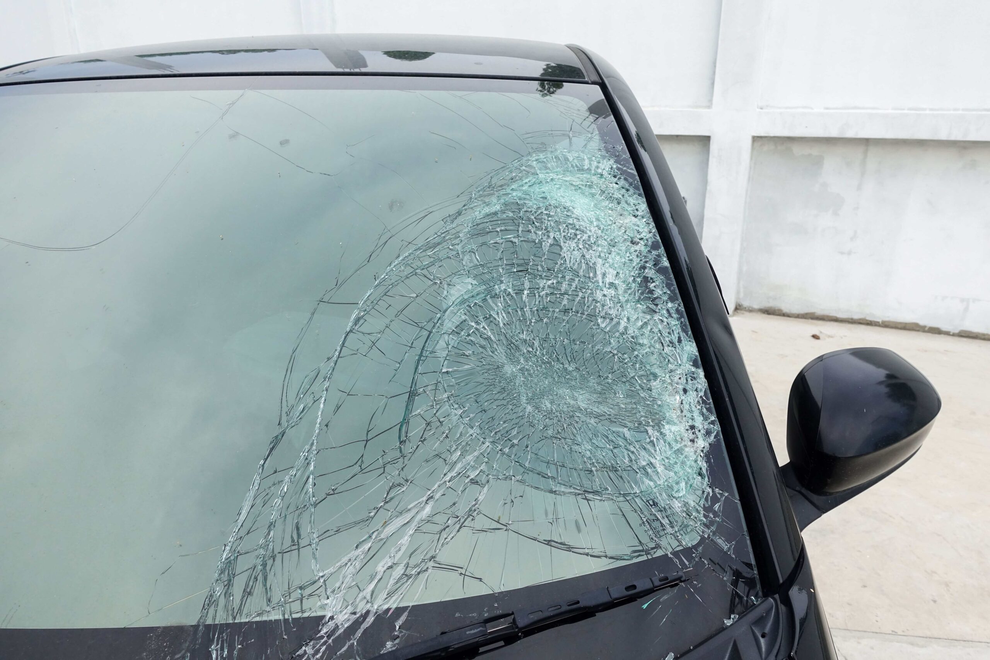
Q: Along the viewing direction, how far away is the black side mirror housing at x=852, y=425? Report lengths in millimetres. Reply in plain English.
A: From where the picture was taken, the black side mirror housing at x=852, y=425 is about 1012mm away.
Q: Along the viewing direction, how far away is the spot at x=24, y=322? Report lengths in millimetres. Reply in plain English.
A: From where the picture was taken, the spot at x=24, y=322 is about 1032mm away.
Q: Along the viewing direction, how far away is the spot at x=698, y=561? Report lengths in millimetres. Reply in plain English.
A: From where the picture was taken, the spot at x=698, y=561 is about 925mm away.
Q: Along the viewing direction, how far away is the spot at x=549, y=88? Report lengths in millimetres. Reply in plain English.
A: From where the picture was taken, the spot at x=549, y=88 is about 1341mm away.
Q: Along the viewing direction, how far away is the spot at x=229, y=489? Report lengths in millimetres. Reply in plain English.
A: From where the picture was taken, the spot at x=229, y=489 is about 915mm away.
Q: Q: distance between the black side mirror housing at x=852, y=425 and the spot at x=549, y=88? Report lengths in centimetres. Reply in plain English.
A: A straight line from the black side mirror housing at x=852, y=425 to the spot at x=549, y=88 would be 70.4cm long.
